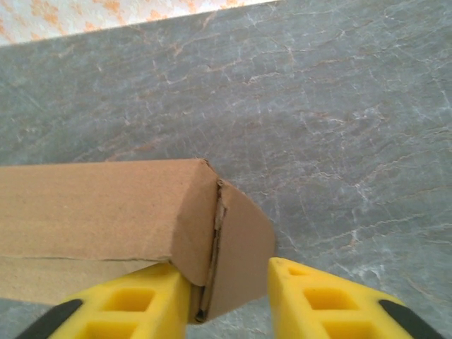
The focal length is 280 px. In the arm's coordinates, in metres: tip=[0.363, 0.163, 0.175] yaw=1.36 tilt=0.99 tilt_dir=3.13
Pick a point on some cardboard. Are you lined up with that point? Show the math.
Cardboard: pixel (82, 225)
Where the gripper would land if lowered straight down: (236, 274)
Error right in the picture ≈ -0.045 m
Error up in the picture ≈ 0.013 m
Picture right, in the arm's axes = (cos(yaw), sin(yaw)) = (cos(1.36), sin(1.36)) = (0.209, 0.978)
Picture up, in the arm's axes = (-sin(yaw), cos(yaw)) = (-0.978, 0.209)
Move = error right × picture right + error up × picture up = -0.045 × (0.209, 0.978) + 0.013 × (-0.978, 0.209) = (-0.022, -0.041) m
New position = tip + move = (0.363, 0.163) + (-0.022, -0.041) = (0.341, 0.122) m
Distance to move = √((-0.022)² + (-0.041)²) = 0.047 m
Lined up (within 0.02 m)? 0.047 ≥ 0.02, so no
